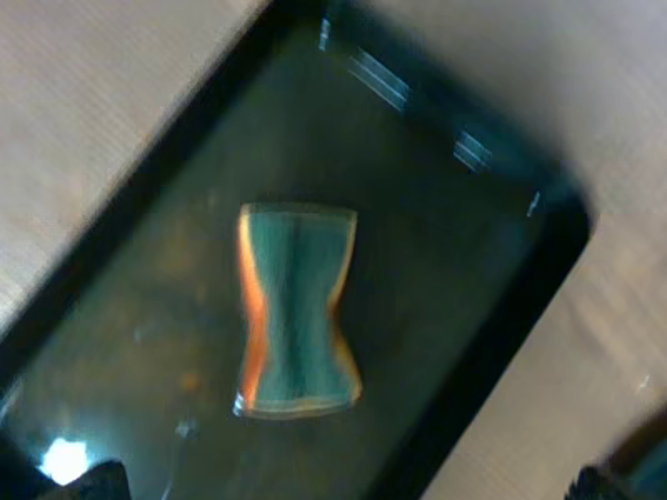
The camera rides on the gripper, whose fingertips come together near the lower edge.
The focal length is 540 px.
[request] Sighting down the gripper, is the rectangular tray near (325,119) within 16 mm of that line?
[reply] no
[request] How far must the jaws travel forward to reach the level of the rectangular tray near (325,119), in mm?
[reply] 221 mm
